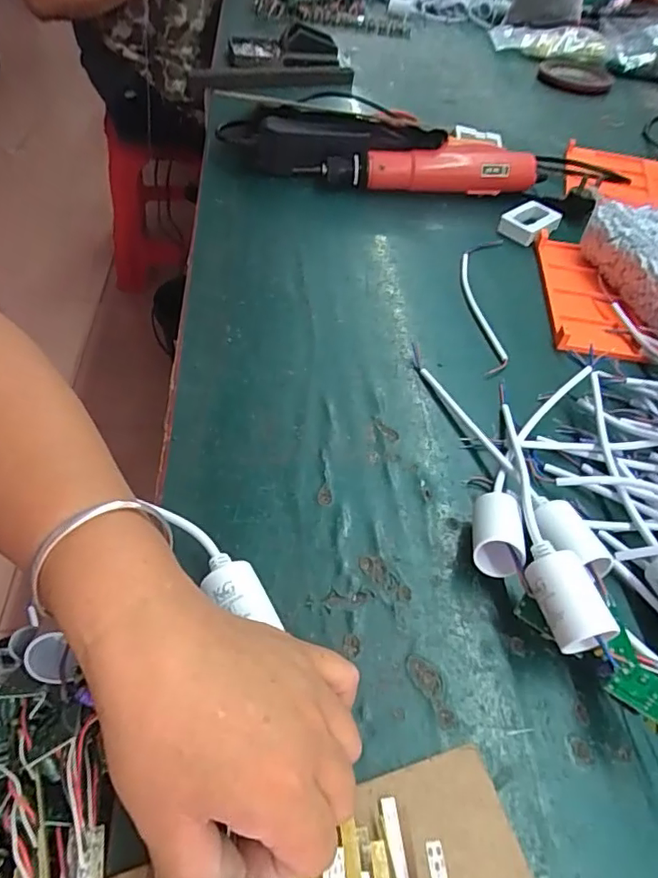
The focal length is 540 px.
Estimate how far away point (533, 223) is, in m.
0.55
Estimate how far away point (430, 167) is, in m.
0.57
